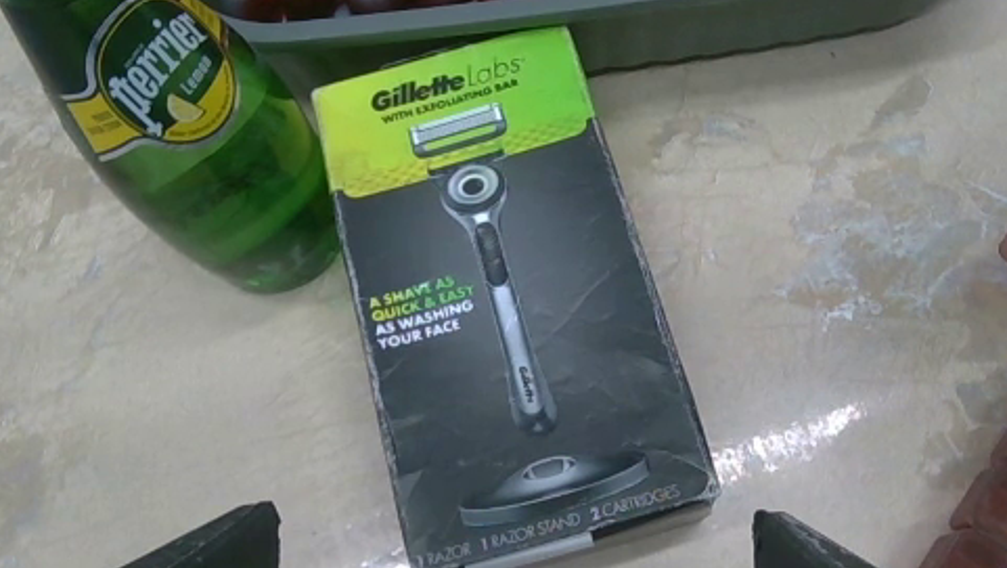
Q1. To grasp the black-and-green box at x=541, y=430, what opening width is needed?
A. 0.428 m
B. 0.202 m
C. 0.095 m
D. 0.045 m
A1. C

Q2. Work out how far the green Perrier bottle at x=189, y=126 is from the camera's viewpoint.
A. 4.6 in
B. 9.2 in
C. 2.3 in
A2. B

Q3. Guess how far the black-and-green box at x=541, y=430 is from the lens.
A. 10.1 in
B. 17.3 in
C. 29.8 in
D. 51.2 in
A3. A

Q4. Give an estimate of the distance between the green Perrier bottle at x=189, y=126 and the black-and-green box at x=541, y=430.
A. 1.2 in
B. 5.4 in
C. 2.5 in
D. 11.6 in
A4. B

